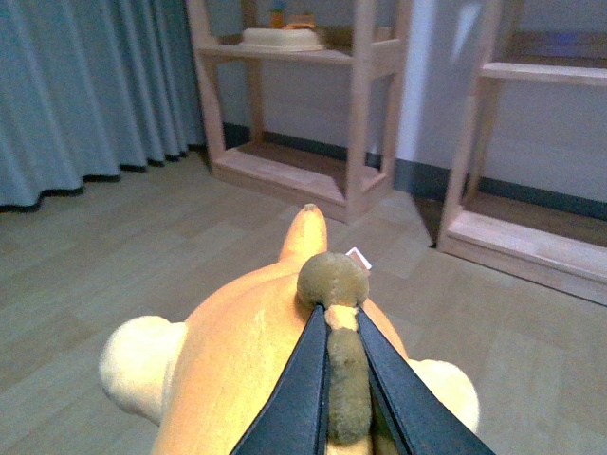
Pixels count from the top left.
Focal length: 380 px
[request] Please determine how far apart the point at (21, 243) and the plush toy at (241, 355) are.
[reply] 127.4 cm.
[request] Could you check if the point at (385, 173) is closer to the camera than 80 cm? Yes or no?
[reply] No.
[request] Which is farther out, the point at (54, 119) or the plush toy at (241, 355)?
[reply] The point at (54, 119).
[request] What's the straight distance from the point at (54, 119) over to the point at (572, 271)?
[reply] 169.1 cm.
